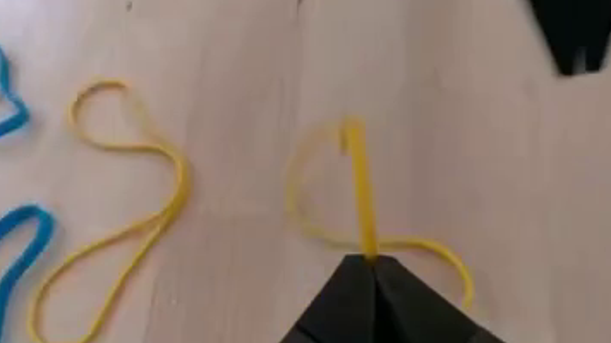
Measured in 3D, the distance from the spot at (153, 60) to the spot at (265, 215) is 10 cm.
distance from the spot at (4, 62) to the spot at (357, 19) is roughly 17 cm
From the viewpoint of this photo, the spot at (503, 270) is 19 cm away.
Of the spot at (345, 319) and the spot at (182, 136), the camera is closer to the spot at (345, 319).
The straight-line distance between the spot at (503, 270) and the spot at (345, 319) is 13 cm.
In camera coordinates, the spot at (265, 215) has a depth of 22 cm.
